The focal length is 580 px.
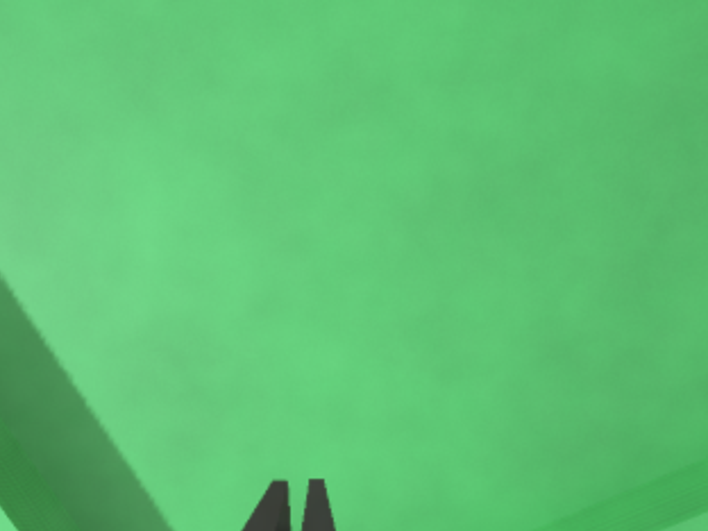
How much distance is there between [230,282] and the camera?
7.35 inches

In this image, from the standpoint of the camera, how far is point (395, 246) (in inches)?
7.19

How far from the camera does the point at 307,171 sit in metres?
0.179

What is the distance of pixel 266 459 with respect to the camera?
199 mm

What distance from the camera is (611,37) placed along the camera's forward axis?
6.63 inches
